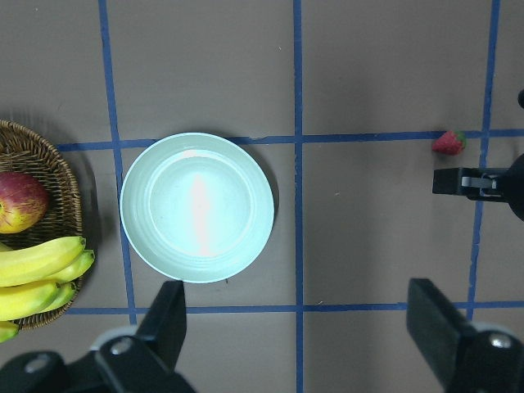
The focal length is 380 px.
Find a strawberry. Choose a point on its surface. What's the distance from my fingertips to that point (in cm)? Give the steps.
Where the fingertips would meet: at (296, 288), depth ~ 15.9 cm
Strawberry: at (450, 143), depth ~ 46.7 cm
Forward = object depth - fingertip depth = 46.7 - 15.9 = 30.8 cm
Right of the fingertips ~ 21.1 cm
Down from the fingertips ~ -10.2 cm
Total distance = sqrt(forward**2 + right**2 + down**2) = sqrt(30.8**2 + 21.1**2 + (-10.2)**2) = 38.7 cm
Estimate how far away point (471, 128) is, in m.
0.48
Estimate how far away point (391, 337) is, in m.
0.54
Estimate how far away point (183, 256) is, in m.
0.51
